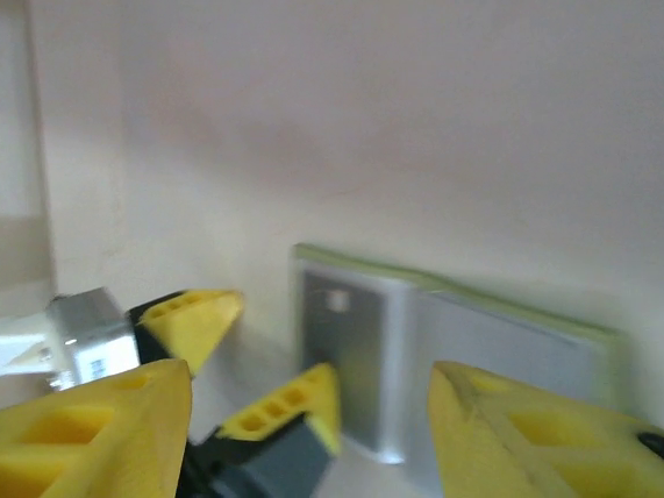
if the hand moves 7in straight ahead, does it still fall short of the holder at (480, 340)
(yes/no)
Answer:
no
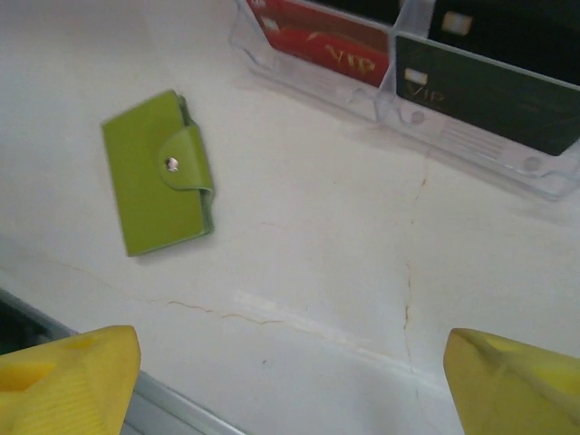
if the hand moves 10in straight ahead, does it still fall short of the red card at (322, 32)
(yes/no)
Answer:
no
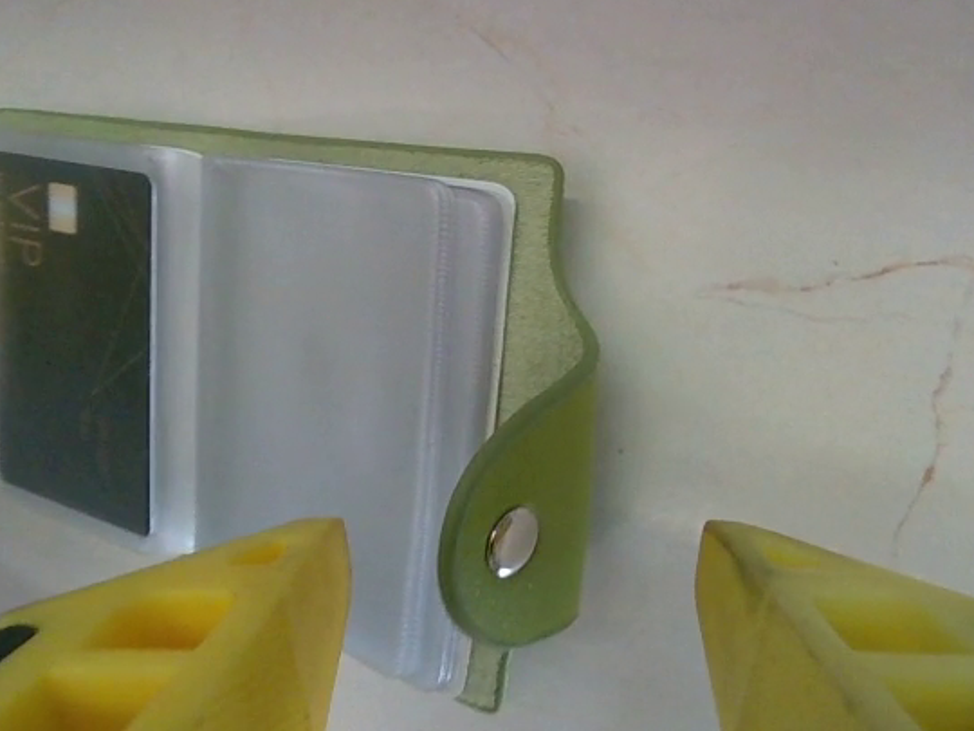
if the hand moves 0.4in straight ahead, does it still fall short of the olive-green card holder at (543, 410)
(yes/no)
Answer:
yes
